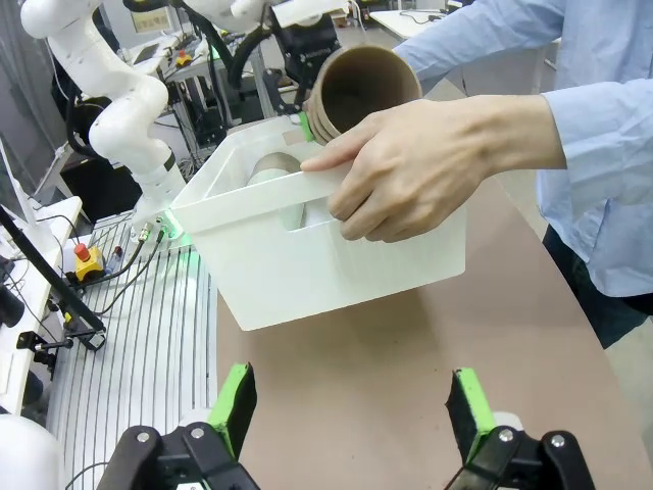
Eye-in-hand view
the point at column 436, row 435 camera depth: 43.0 centimetres
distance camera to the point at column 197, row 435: 8.6 centimetres
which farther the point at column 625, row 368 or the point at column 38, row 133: the point at column 38, row 133
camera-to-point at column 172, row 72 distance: 200.0 centimetres
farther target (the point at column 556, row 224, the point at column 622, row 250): the point at column 556, row 224
